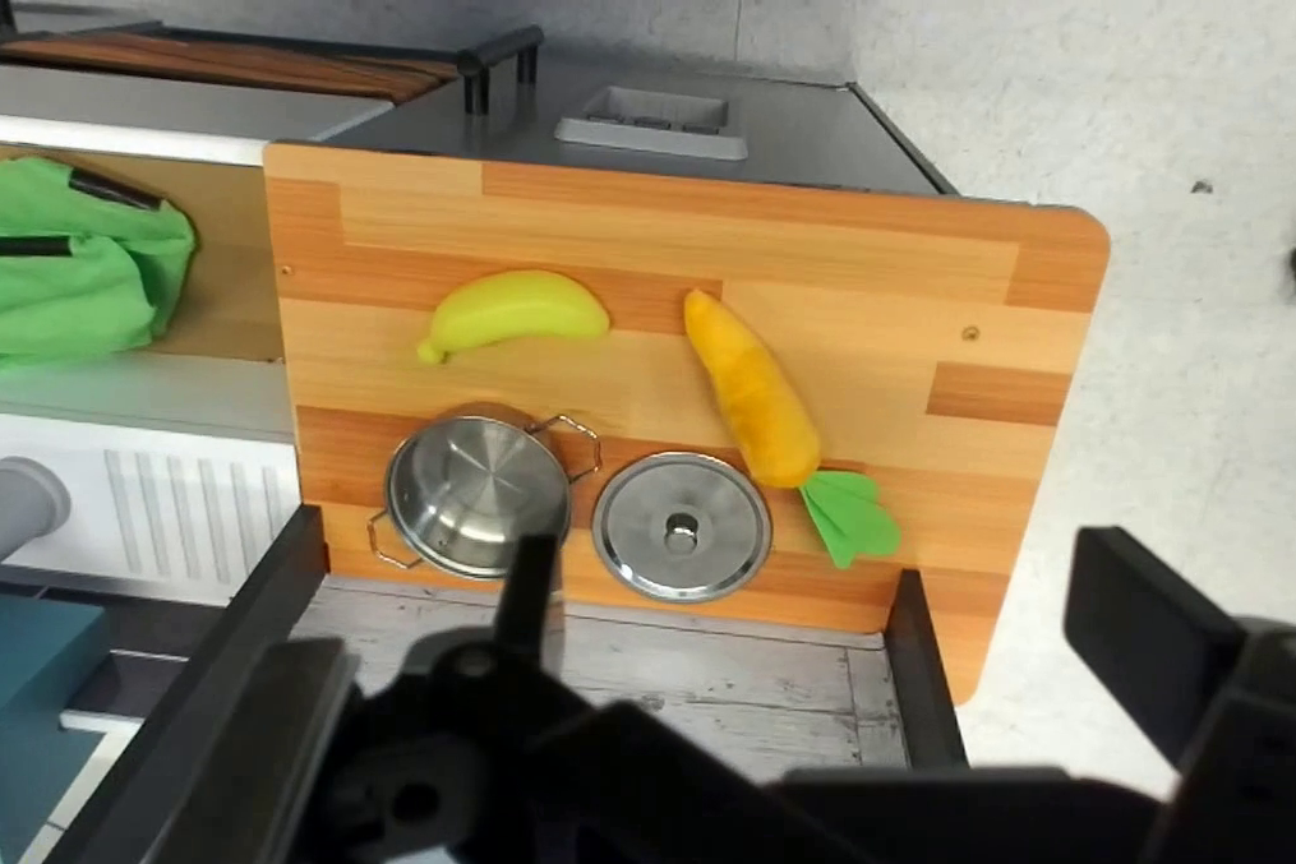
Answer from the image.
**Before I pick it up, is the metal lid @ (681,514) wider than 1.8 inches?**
yes

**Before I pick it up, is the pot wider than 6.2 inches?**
no

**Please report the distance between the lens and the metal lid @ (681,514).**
20.1 inches

